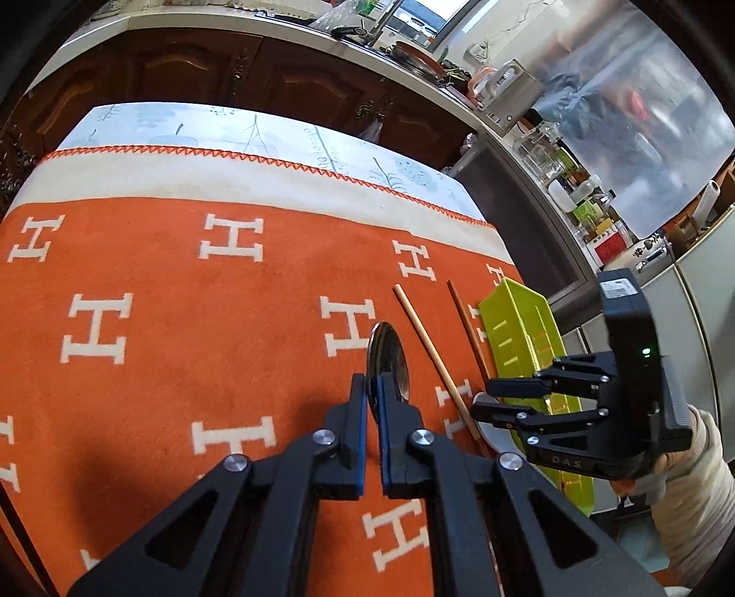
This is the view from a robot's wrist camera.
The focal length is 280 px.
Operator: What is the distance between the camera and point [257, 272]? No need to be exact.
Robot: Depth: 7 in.
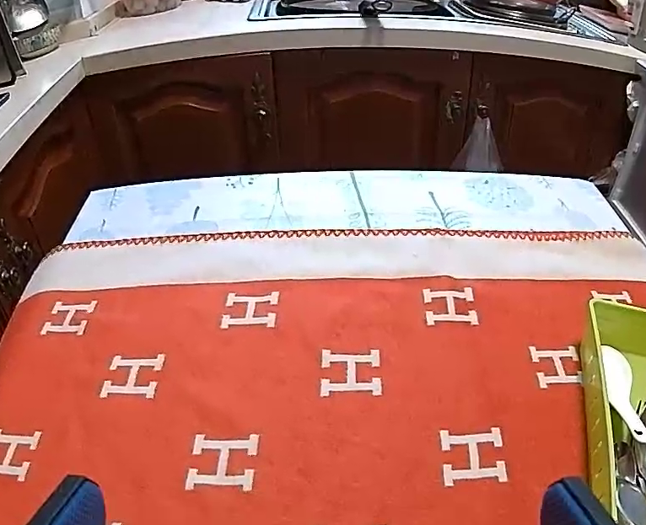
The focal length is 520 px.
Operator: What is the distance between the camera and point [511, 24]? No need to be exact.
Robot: Depth: 36 in.
